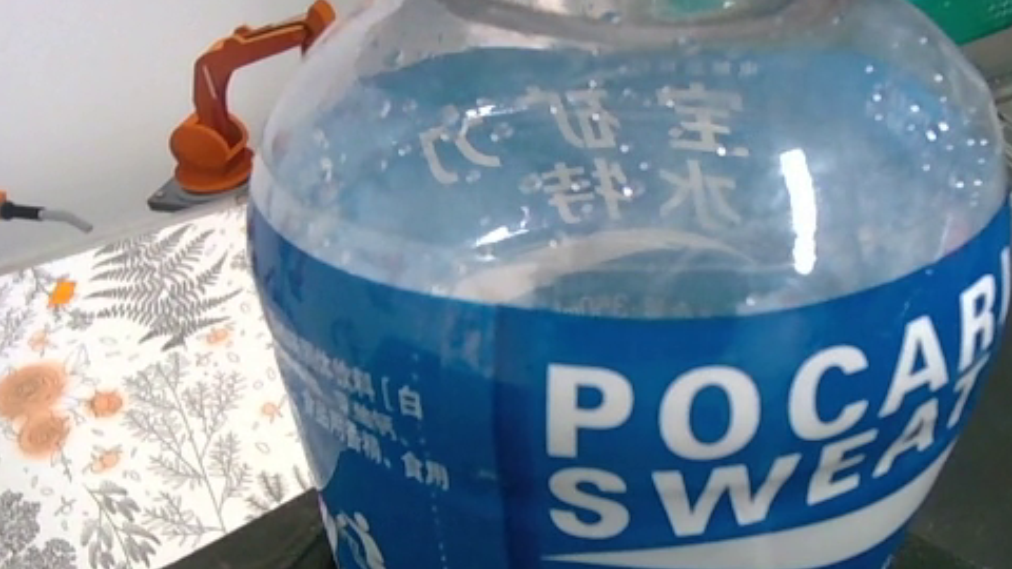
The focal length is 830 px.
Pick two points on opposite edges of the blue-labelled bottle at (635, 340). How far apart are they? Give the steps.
Actual span ≈ 5.5 cm
Edge pixels: (277, 340), (998, 340)
Span in pixels = 998 - 277 = 721 px
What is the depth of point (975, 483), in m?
0.503
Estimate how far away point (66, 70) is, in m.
0.595
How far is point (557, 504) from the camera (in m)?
0.057
